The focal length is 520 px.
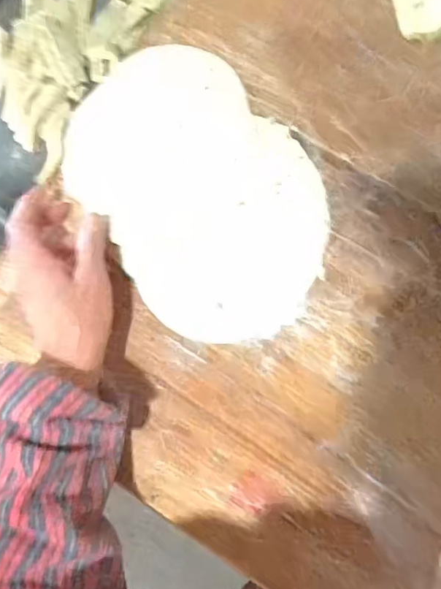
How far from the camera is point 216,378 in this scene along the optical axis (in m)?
0.412

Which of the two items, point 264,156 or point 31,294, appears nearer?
point 31,294

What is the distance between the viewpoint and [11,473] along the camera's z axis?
1.069ft

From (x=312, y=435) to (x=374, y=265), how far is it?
0.456ft

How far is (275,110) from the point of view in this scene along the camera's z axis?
433 millimetres

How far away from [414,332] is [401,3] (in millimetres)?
260

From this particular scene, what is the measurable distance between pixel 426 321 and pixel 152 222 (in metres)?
0.226

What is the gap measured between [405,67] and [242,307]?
0.233 metres

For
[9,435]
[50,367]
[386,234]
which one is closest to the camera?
[9,435]

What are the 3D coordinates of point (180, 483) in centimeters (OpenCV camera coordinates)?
(-3.1, 14.6, 40.3)

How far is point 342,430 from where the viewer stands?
394mm

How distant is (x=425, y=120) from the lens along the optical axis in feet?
1.353

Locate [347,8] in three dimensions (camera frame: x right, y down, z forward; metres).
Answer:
(0.106, -0.238, 0.439)

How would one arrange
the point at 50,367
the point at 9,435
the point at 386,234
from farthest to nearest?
the point at 386,234, the point at 50,367, the point at 9,435

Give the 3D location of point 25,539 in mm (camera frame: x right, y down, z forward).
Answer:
(-115, 145, 308)

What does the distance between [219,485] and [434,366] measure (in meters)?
0.187

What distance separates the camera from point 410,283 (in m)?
0.400

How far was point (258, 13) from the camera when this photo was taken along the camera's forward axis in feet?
1.476

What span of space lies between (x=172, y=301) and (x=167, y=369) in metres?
0.054

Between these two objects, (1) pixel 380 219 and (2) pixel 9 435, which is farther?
(1) pixel 380 219

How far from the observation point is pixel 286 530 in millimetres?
389

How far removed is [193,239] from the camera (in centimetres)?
41.6
